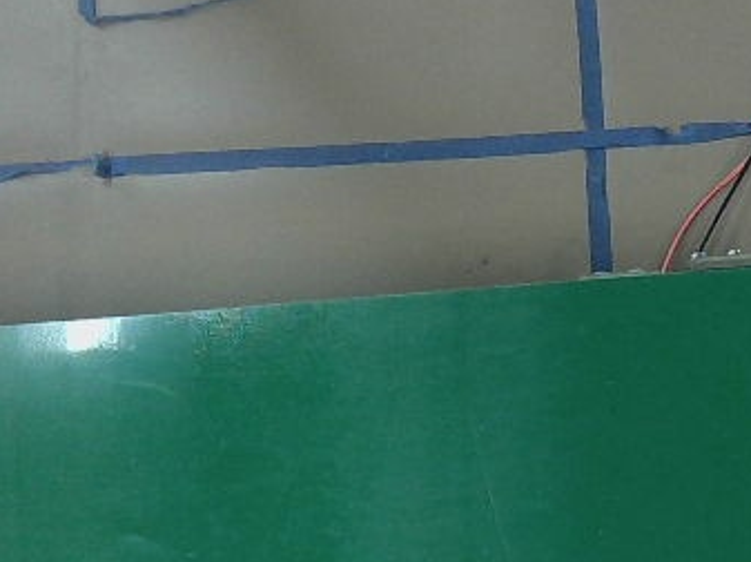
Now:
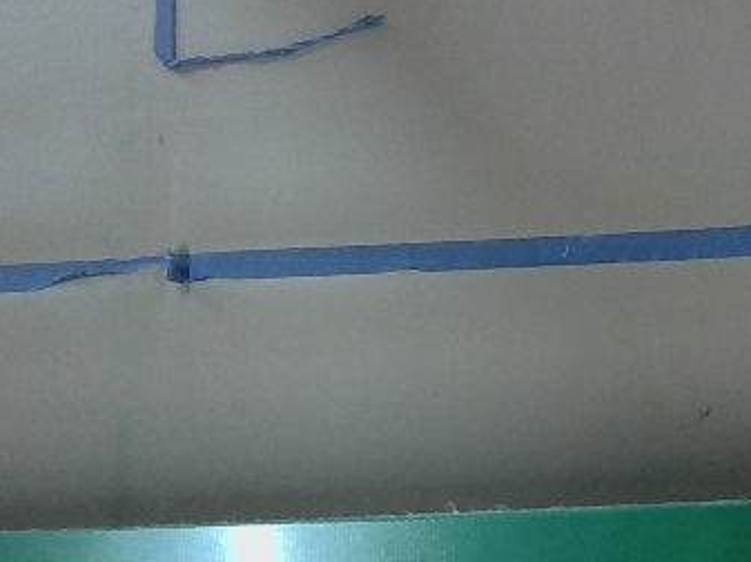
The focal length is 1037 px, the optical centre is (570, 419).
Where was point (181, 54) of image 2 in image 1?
[99, 13]
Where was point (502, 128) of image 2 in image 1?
[339, 67]
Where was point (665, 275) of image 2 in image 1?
[456, 168]
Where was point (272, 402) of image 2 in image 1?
[177, 261]
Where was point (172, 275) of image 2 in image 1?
[98, 172]
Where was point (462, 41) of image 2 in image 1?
[309, 6]
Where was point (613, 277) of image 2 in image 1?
[420, 170]
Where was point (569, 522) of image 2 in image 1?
[384, 304]
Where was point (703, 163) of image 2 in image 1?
[480, 92]
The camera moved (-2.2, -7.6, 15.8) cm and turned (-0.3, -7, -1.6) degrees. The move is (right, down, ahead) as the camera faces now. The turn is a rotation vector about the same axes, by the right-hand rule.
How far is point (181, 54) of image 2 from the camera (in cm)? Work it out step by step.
In image 1: (99, 13)
Lens distortion: small
Corrected for the turn = (99, 13) rotated by (0.3, 7, 1.6) degrees = (255, 15)
Parallax in x = 255 - 181 = 74 px
Pixels from centre = 255 - 570 = -315 px
Depth = (focal length * move right - pixels from centre * move ahead) / parallax = (1037 * (-2.2) - (-315) * 15.8) / 74 = (-2281.4 - (-4977)) / 74 = 2695.6 / 74 = 36.4 cm
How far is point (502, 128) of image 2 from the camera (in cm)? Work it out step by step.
In image 1: (339, 67)
Lens distortion: small
Corrected for the turn = (339, 67) rotated by (0.3, 7, 1.6) degrees = (479, 63)
Parallax in y = 63 - 128 = -65 px
Pixels from centre = 63 - 419 = -356 px
Depth = (focal length * move down - pixels from centre * move ahead) / parallax = (1037 * (-7.6) - (-356) * 15.8) / (-65) = (-7881.2 - (-5624.8)) / (-65) = -2256.4 / (-65) = 34.7 cm
